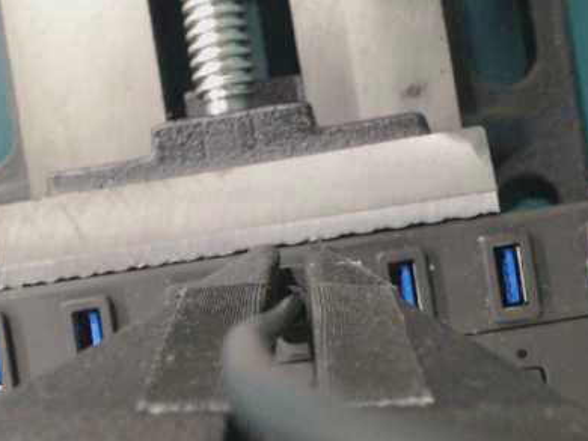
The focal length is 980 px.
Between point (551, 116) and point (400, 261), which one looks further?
point (551, 116)

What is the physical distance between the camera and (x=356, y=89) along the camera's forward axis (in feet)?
0.675

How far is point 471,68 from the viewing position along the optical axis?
0.231 meters

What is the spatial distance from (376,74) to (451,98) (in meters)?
0.017

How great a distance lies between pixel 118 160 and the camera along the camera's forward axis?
0.204 metres

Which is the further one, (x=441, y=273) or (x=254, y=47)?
(x=254, y=47)

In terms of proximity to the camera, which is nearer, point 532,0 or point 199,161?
point 199,161

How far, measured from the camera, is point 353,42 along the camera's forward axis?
0.208 m

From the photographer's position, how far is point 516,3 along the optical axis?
24.5 centimetres

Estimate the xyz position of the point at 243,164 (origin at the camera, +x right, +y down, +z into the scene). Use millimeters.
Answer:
(-10, -11, 190)

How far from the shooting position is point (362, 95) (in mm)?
205

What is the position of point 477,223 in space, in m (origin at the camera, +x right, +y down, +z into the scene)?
(0.035, 0.001, 0.187)

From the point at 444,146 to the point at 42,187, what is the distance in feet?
0.273

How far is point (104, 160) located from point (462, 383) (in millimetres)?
112

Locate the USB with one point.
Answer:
(269, 342)

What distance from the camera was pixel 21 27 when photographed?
0.211m

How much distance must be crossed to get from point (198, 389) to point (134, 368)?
1.1 cm

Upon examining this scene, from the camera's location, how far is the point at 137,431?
0.102m
